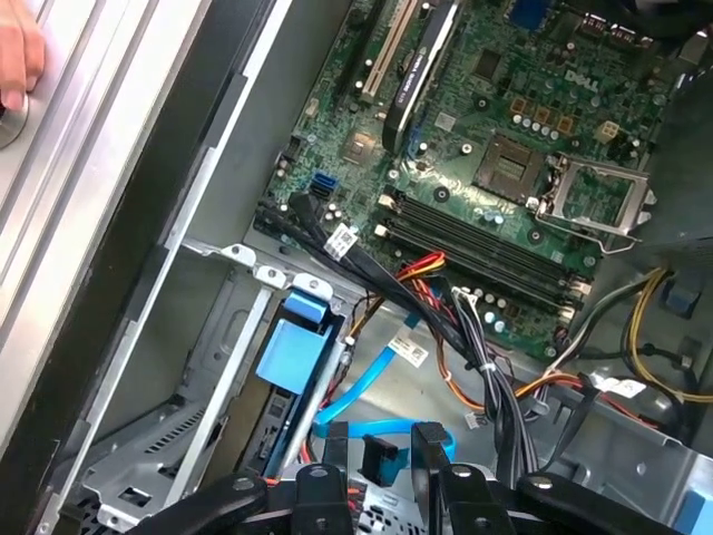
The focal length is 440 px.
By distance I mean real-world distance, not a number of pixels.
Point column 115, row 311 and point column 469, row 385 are 25.3 cm apart.
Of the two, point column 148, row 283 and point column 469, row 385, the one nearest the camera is point column 148, row 283.
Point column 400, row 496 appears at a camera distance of 32.9 cm.
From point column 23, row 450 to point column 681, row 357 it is 40.5 cm.
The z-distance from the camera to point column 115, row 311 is 17.2 cm.
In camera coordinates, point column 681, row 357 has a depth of 32.7 cm.
